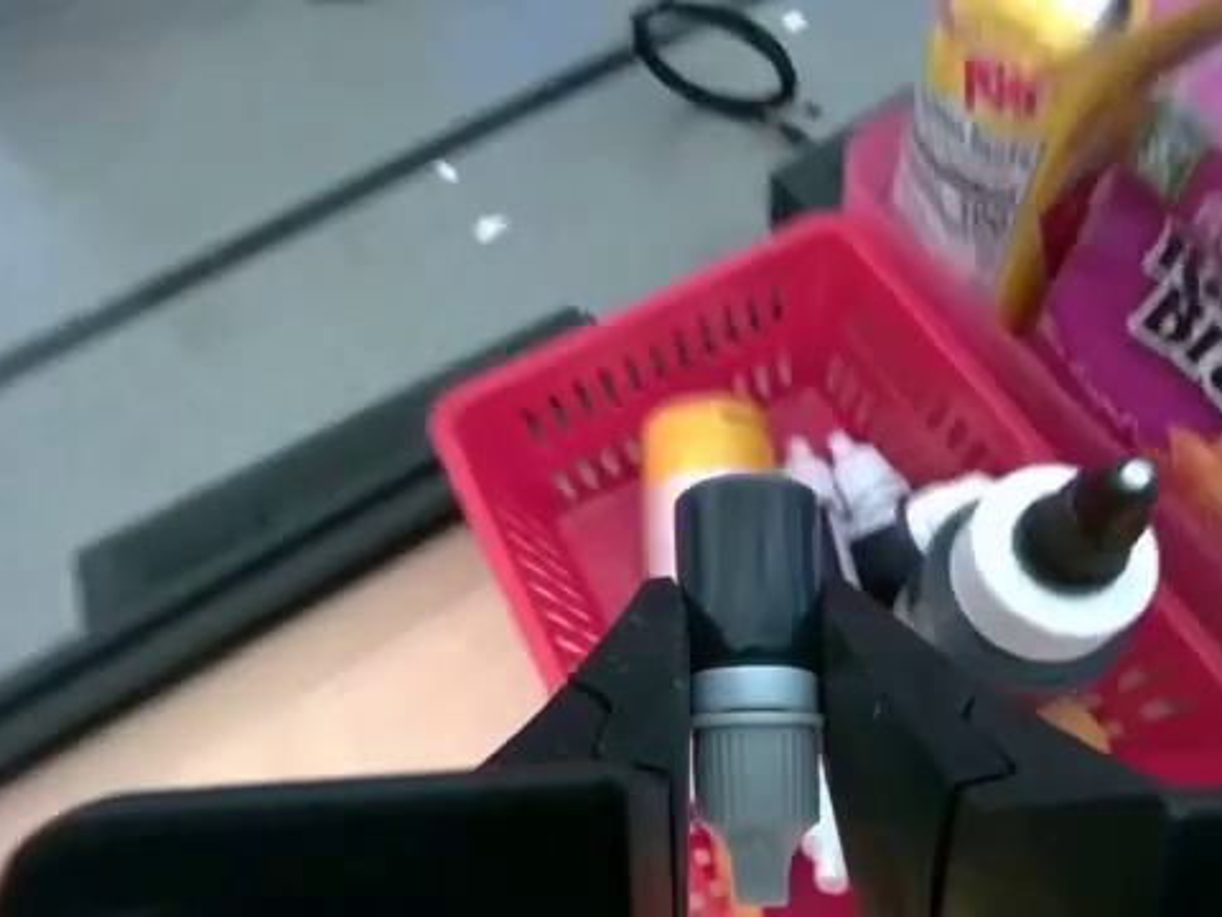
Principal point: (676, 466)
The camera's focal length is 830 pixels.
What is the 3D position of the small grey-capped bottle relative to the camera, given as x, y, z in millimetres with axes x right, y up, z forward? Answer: [8, -19, 91]
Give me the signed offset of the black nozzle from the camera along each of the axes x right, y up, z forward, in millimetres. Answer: [51, -14, 115]
